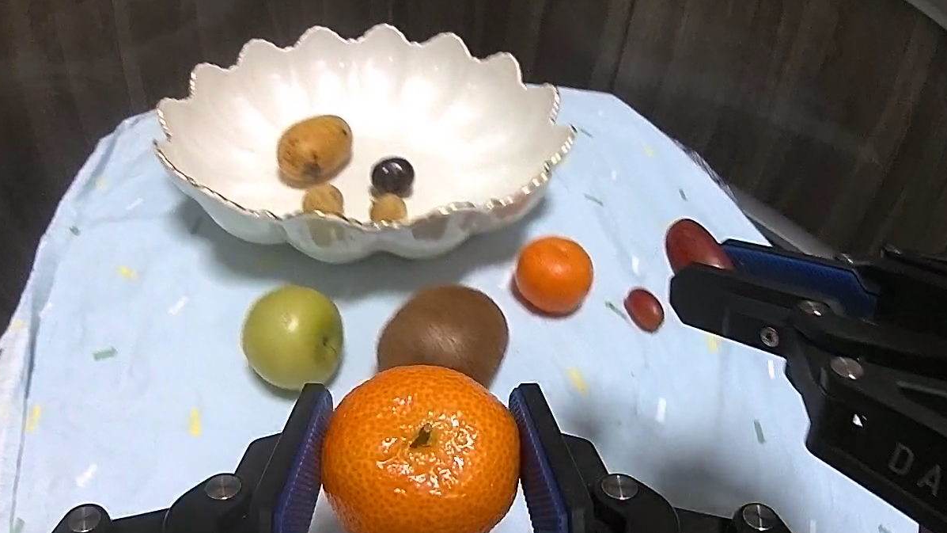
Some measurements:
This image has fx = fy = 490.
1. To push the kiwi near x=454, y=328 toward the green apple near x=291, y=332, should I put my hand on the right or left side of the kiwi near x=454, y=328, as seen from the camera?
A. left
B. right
B
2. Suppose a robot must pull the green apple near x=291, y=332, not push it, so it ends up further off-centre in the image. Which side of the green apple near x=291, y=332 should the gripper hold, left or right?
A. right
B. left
B
